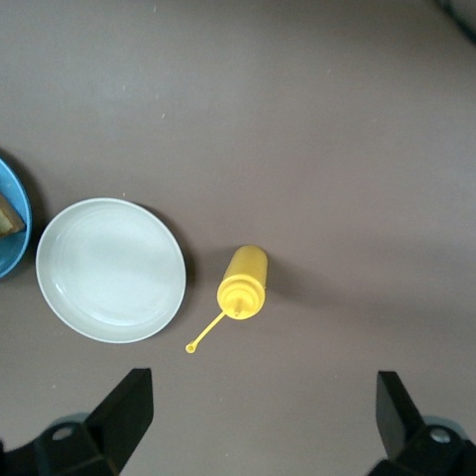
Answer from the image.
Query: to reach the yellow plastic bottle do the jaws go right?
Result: nope
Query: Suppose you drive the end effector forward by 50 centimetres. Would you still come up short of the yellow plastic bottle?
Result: nope
